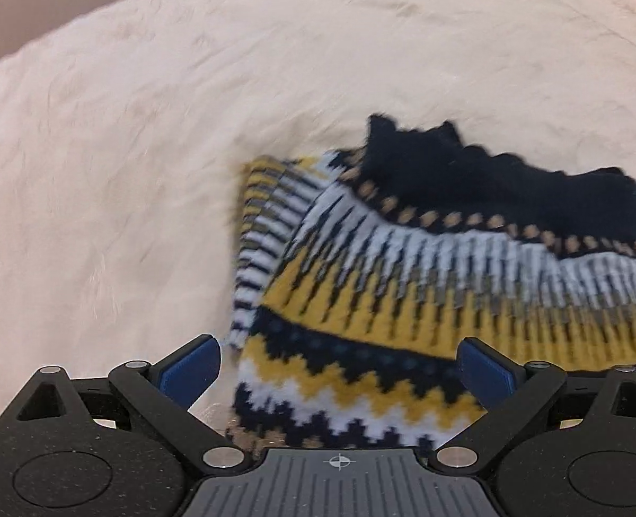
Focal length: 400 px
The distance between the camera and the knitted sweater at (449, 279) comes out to 8 inches.
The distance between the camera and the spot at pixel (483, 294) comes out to 8 inches.
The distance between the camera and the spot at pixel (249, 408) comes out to 7 inches.
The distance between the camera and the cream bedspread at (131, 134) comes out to 11 inches.
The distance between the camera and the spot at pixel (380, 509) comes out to 2 inches.
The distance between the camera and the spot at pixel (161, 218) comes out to 10 inches.
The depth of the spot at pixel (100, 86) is 13 inches.
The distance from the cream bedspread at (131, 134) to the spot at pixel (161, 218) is 4 inches.
